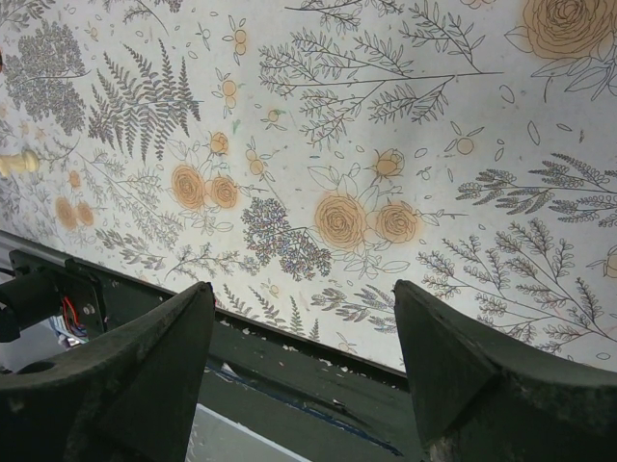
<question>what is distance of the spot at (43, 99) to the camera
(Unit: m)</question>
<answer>Its depth is about 0.433 meters.</answer>
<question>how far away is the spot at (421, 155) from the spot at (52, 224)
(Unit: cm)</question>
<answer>The distance is about 46.1 centimeters.</answer>
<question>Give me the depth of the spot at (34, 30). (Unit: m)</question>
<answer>It's 0.404 meters away.</answer>
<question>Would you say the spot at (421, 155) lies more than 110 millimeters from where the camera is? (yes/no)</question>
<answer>Yes</answer>
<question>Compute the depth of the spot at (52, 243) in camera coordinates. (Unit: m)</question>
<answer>It's about 0.520 meters away.</answer>
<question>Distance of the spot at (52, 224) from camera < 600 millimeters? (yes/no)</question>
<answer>Yes</answer>
